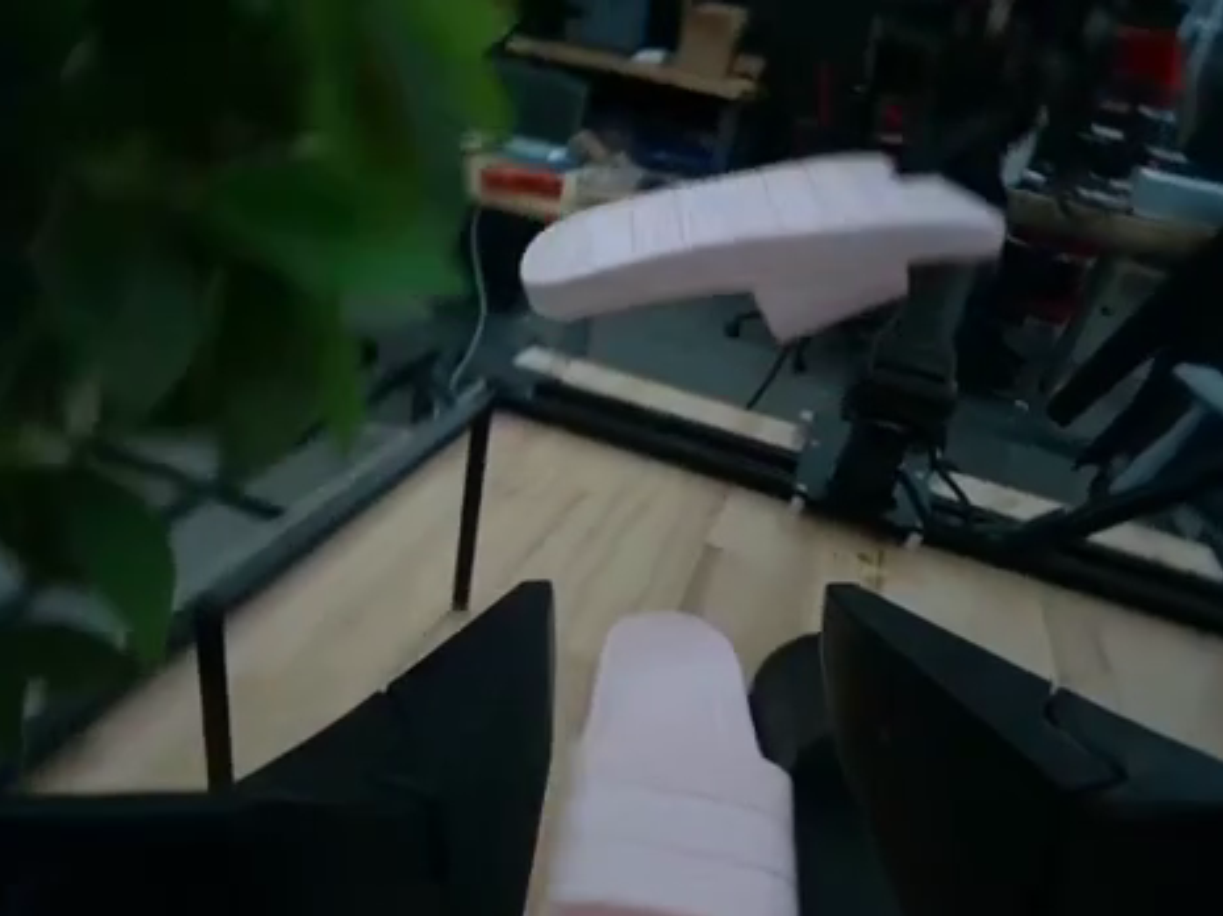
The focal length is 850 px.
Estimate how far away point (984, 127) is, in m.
0.469
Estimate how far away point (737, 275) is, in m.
0.404
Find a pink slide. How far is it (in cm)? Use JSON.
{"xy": [674, 843], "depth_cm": 32.2}
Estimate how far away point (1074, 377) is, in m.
2.321
